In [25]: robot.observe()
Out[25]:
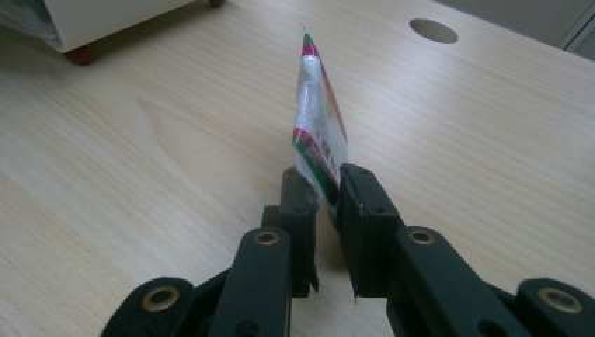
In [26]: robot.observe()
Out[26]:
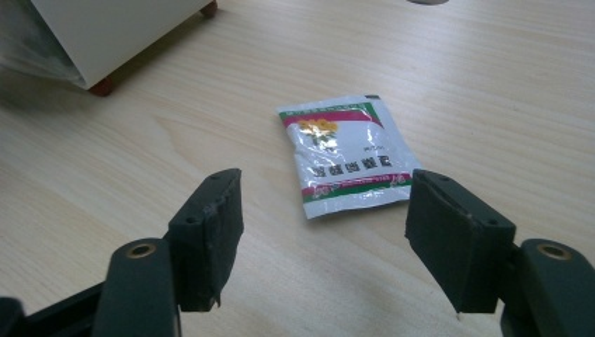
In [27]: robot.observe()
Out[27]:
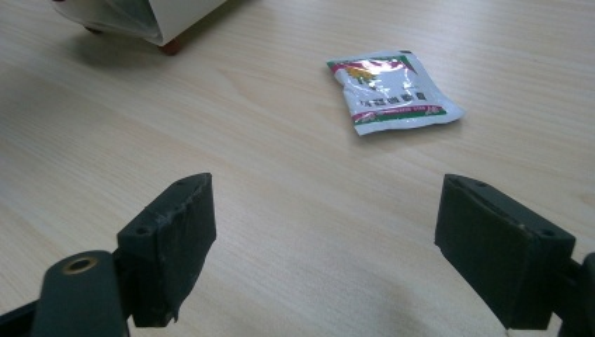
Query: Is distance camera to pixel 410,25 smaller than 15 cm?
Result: No
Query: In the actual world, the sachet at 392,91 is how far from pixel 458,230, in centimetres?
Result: Approximately 12.7 cm
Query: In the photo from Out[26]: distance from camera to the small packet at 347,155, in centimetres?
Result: Approximately 16.1 cm
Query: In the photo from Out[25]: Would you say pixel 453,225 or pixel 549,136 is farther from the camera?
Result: Pixel 549,136
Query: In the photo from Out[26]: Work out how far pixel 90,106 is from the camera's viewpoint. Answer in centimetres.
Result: Approximately 20.2 cm
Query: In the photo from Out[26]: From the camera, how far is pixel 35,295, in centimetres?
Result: Approximately 13.0 cm
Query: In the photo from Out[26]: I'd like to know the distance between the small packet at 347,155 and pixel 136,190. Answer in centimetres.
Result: Approximately 11.3 cm
